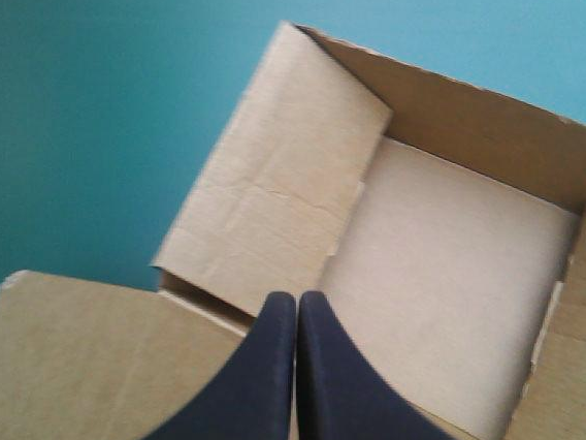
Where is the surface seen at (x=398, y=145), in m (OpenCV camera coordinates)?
(0.086, -0.061, 0.412)

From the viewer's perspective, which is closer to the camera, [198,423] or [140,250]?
[198,423]

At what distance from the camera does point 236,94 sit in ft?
1.432

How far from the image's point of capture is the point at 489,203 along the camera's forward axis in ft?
1.290

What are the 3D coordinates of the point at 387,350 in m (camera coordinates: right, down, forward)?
(0.067, 0.093, 0.371)

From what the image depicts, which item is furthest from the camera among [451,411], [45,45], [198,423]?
[45,45]

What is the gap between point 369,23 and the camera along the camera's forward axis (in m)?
0.446

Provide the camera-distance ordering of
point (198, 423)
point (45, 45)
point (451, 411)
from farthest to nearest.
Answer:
point (45, 45) → point (451, 411) → point (198, 423)

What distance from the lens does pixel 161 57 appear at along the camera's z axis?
17.82 inches

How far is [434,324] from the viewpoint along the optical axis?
0.374m

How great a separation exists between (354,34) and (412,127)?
0.119 metres

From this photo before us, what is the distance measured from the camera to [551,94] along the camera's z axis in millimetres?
416

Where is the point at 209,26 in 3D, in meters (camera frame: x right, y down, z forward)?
(-0.076, -0.176, 0.457)

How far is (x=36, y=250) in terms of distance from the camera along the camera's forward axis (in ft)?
1.350

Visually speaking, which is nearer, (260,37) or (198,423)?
(198,423)

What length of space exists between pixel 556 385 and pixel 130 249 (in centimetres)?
31.6

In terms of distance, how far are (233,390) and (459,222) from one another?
341mm

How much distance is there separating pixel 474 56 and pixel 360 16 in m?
0.104

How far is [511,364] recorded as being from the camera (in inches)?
14.32

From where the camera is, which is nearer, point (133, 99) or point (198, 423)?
point (198, 423)

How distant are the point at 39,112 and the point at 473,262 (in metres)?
0.383

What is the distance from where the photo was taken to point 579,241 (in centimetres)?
37.0

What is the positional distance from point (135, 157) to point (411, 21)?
0.267 meters
